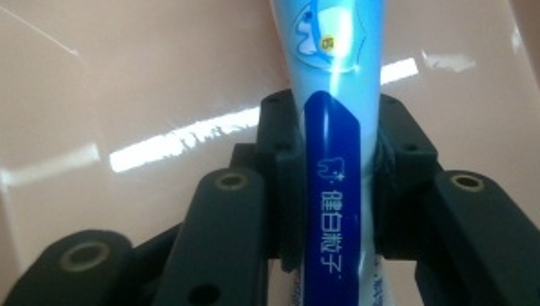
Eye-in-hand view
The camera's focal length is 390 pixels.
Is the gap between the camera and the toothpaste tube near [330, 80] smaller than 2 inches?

no

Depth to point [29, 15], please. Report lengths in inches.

6.1 inches

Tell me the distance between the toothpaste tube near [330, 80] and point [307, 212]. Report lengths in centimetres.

2.9 centimetres

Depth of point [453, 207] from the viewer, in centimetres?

6.6 centimetres

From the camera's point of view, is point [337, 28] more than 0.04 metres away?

yes

